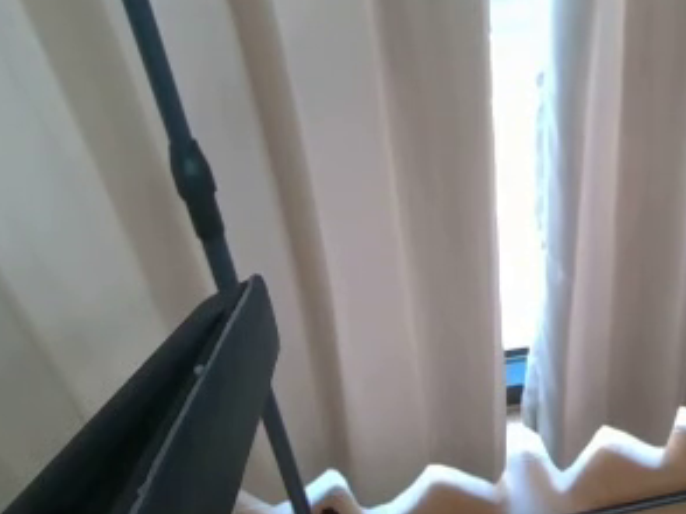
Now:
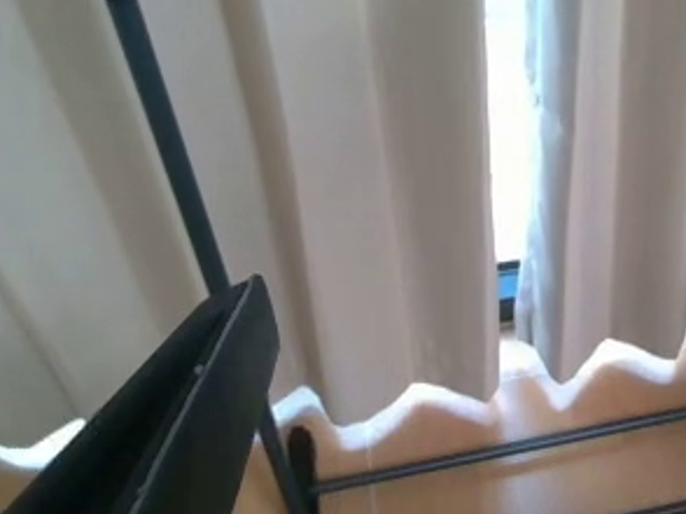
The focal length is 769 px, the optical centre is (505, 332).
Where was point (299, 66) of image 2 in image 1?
[341, 236]
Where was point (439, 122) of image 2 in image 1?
[458, 269]
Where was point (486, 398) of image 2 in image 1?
[495, 478]
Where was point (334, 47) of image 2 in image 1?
[370, 216]
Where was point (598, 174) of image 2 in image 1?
[595, 304]
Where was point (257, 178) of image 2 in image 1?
[301, 317]
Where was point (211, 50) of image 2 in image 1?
[266, 223]
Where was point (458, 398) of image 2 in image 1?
[470, 479]
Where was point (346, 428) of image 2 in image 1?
[371, 510]
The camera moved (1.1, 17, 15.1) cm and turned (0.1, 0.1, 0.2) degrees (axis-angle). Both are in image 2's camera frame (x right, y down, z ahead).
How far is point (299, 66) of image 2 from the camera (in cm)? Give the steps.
Match in image 1: (341, 236)
Lens distortion: small
Without the rotation = (341, 236) rotated by (-0.1, -0.1, -0.2) degrees = (339, 238)
Parallax in y = 238 − 66 = 172 px
Pixels from centre = 238 − 332 = -94 px
Depth = (focal length × move down − pixels from centre × move ahead) ÷ parallax = (769 × 17 − (-94) × 15.1) ÷ 172 = (13073 − (-1419.4)) ÷ 172 = 14492.4 ÷ 172 = 84.3 cm
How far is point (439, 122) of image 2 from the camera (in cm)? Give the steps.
Match in image 1: (458, 269)
Lens distortion: small
Without the rotation = (458, 269) rotated by (-0.1, -0.1, -0.2) degrees = (456, 271)
Parallax in y = 271 − 122 = 149 px
Pixels from centre = 271 − 332 = -61 px
Depth = (focal length × move down − pixels from centre × move ahead) ÷ parallax = (769 × 17 − (-61) × 15.1) ÷ 149 = (13073 − (-921.1)) ÷ 149 = 13994.1 ÷ 149 = 93.9 cm
